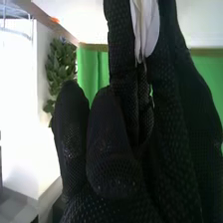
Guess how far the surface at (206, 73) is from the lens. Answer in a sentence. In this image, the depth of the surface at (206, 73) is roughly 93.8 cm.
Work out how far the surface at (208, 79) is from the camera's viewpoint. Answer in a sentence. The z-distance from the camera to the surface at (208, 79) is 93.8 cm.
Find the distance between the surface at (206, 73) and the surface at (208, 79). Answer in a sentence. Taking depth into account, the surface at (206, 73) and the surface at (208, 79) are 3.3 cm apart.
